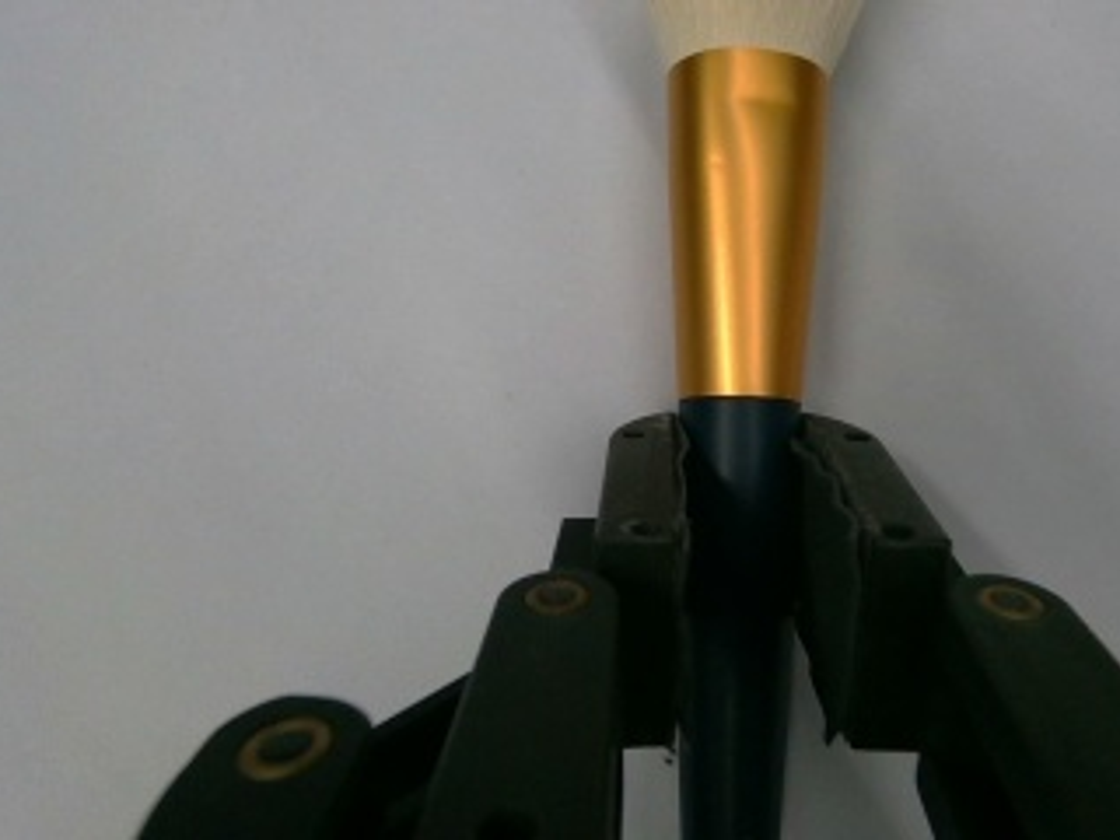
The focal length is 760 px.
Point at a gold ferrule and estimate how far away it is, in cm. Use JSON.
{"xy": [747, 92], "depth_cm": 8.6}
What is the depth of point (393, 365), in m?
0.115
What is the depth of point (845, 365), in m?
0.113
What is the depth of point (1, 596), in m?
0.114
